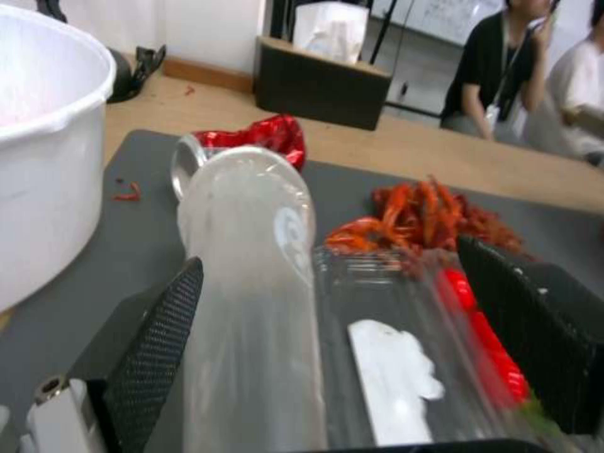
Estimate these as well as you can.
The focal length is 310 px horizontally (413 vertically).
With the point at (178, 289) as zero, what's the depth of the point at (328, 279) in cm? About 15.7 cm further away.
With the point at (266, 384) as zero, what's the depth of the point at (126, 235) in cm? About 12.9 cm further away.
With the point at (496, 286) as zero, what's the depth of the point at (450, 150) in cm? About 50.9 cm further away.
What's the depth to the point at (44, 400) in cm? It's about 6.2 cm away.
